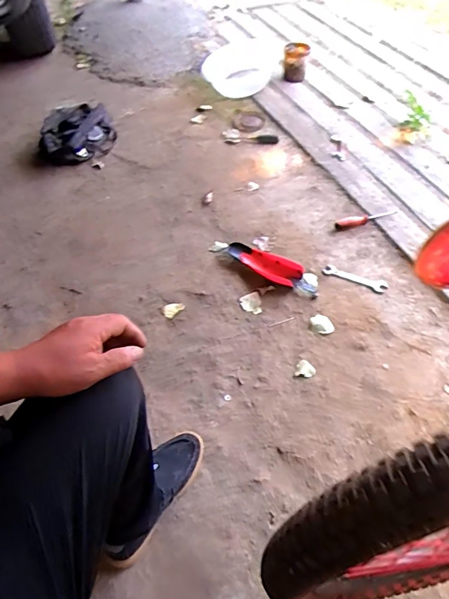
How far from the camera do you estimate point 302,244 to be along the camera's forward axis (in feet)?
4.234

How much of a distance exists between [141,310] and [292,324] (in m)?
0.407

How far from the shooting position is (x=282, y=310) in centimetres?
115.7

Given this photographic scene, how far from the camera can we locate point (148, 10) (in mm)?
2128

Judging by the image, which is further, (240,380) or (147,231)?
(147,231)

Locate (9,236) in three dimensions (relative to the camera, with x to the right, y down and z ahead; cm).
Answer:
(-65.5, -19.1, 127.7)

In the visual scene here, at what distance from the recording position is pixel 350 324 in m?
1.112

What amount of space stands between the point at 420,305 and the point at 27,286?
1106 mm

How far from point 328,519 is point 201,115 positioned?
173.7 cm

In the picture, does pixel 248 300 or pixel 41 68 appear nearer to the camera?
pixel 248 300

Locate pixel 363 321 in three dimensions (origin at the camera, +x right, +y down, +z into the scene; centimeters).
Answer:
(37.0, 5.8, 111.9)

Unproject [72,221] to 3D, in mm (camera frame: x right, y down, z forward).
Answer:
(-494, -254, 1365)

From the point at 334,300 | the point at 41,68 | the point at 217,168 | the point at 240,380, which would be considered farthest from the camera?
the point at 41,68

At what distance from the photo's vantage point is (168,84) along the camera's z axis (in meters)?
1.949

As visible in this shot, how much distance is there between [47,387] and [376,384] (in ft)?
2.656

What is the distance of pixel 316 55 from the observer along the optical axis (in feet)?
6.617

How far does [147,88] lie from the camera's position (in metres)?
1.917

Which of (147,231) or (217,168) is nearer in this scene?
(147,231)

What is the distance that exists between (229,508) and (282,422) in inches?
8.46

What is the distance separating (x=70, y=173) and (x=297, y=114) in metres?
0.919

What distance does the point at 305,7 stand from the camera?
226.2cm

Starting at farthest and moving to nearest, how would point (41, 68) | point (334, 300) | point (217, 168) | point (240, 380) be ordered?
1. point (41, 68)
2. point (217, 168)
3. point (334, 300)
4. point (240, 380)

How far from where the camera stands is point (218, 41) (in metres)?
2.092
